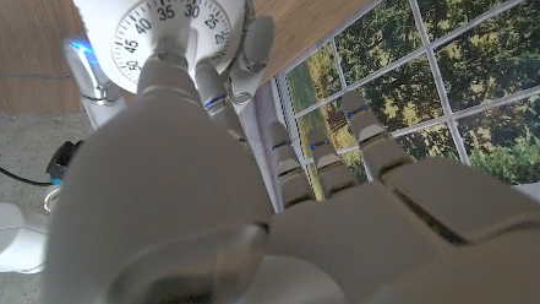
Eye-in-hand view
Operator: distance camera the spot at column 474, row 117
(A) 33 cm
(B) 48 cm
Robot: B
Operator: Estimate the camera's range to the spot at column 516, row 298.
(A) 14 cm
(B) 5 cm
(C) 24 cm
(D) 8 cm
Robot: B
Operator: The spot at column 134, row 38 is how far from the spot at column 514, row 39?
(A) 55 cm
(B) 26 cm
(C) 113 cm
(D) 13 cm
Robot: A
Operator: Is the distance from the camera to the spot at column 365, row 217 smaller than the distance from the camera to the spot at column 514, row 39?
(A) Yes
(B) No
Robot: A
